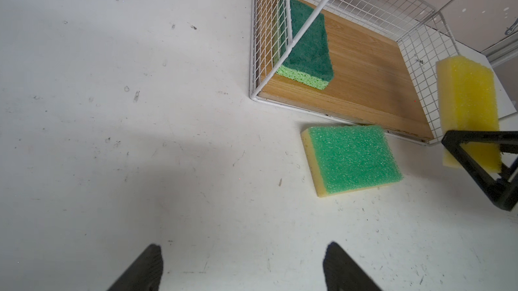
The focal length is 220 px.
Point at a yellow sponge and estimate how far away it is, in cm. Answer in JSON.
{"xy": [466, 91], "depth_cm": 24.2}
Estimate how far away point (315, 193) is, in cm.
23.5
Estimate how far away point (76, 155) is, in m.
0.169
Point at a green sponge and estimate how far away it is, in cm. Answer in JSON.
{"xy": [348, 153], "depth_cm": 24.8}
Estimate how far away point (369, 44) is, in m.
0.375
